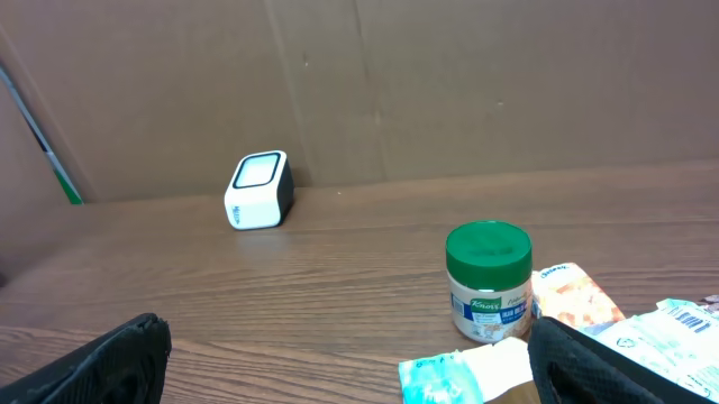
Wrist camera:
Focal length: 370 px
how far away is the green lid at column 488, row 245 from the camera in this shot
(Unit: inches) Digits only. 11
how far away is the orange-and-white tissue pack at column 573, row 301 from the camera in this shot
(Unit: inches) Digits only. 12
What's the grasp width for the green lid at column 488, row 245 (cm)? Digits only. 6
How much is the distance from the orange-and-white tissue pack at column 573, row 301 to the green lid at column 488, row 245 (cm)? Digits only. 9
